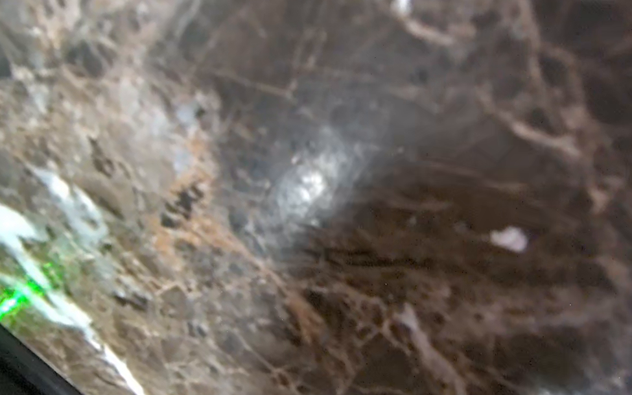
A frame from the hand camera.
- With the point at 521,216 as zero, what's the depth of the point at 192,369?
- 2.8 centimetres
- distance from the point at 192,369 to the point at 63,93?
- 5.8 centimetres
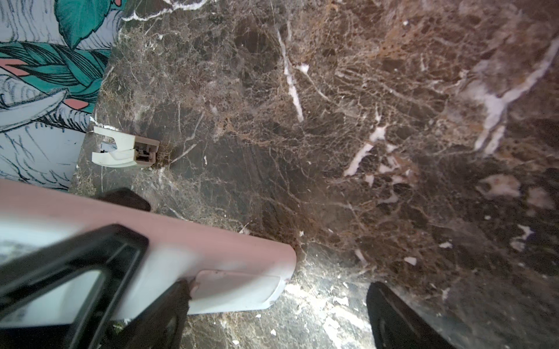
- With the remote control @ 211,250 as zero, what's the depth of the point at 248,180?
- 8.3 centimetres
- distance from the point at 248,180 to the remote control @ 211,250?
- 8.9 centimetres
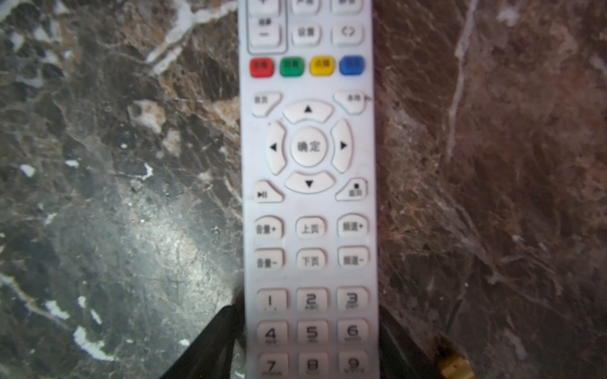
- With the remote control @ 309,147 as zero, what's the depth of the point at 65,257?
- 2.0 centimetres
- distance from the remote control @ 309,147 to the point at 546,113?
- 10.8 centimetres
